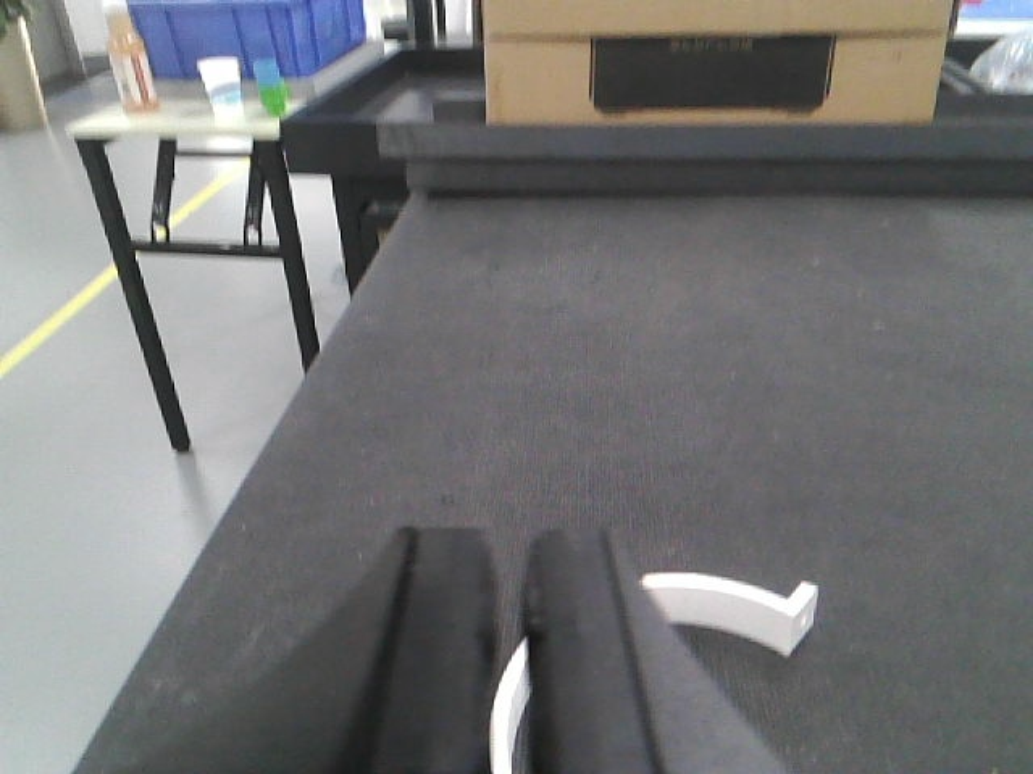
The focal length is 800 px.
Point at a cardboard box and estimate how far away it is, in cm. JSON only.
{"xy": [575, 60], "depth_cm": 86.1}
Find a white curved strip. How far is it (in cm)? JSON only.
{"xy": [730, 605], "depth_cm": 37.5}
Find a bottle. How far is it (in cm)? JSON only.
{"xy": [126, 49], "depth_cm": 145.8}
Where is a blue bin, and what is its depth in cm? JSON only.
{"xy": [307, 33], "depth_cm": 159.7}
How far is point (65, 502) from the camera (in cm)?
170.0
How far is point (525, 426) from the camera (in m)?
0.530
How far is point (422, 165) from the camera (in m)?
0.912
